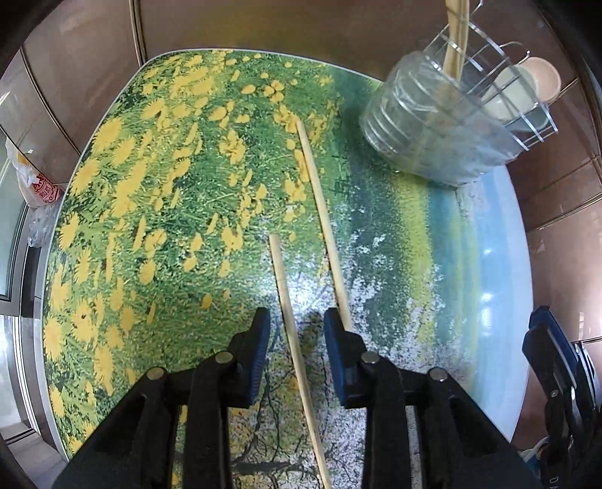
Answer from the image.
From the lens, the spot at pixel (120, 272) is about 115 mm away.
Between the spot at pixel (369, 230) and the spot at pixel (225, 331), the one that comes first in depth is the spot at pixel (225, 331).
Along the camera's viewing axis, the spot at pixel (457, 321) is 164 mm out.
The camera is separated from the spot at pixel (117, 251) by 117 mm.
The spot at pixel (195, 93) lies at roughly 159 mm from the camera.
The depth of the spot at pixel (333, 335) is 96 mm.
